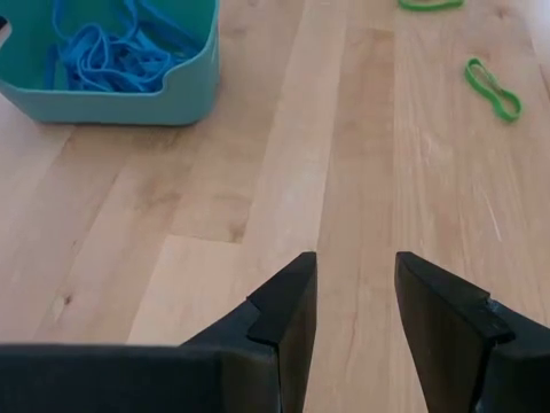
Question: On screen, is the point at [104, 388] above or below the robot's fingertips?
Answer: below

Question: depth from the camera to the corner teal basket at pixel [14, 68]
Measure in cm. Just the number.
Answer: 26.2

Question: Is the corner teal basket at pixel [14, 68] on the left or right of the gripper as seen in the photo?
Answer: left

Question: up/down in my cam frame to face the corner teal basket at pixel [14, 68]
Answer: up

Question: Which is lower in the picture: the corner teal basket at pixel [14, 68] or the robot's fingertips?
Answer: the robot's fingertips

